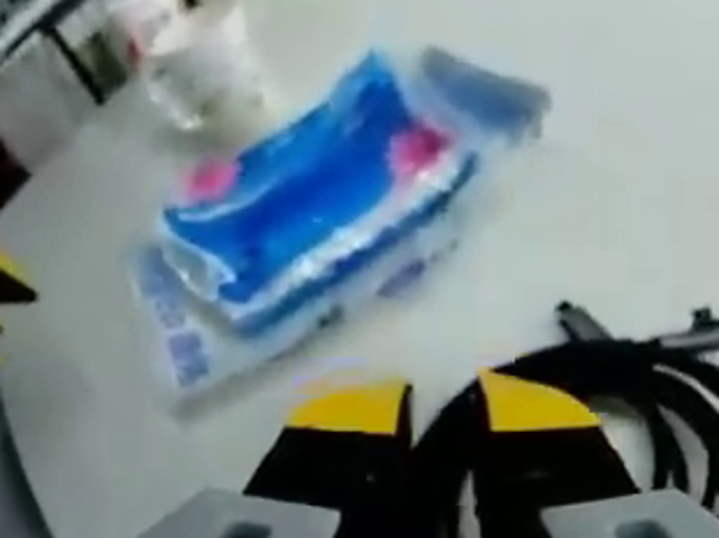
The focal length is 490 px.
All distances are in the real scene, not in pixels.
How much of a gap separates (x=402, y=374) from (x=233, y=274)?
85 millimetres

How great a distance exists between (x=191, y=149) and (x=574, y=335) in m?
0.29

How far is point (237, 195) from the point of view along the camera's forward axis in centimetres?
21.2

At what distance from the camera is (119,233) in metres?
0.31

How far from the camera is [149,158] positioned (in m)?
0.36

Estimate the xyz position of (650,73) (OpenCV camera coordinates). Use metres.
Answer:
(0.151, -0.097, 0.209)

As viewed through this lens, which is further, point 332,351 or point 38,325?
point 38,325

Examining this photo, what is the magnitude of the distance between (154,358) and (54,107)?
167.1cm

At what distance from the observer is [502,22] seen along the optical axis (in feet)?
0.95

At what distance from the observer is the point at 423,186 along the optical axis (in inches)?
8.18

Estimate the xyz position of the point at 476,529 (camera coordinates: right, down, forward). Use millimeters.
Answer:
(32, 83, 135)

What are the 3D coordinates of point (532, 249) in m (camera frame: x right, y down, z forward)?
(0.067, -0.006, 0.184)

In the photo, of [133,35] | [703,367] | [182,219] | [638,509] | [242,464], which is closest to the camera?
[638,509]

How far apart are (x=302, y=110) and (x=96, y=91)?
151.0 cm

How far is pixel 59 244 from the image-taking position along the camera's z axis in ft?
1.12

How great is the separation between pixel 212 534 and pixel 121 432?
18.4 centimetres

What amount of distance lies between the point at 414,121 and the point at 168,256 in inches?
5.08

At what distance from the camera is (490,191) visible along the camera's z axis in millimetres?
210

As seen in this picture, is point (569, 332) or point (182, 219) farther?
point (182, 219)

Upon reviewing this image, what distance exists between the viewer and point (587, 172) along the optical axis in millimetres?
193

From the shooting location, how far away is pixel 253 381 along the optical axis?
0.20 metres

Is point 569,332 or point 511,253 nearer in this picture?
point 569,332

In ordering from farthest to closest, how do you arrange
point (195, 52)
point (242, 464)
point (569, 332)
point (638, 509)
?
point (195, 52) → point (242, 464) → point (569, 332) → point (638, 509)
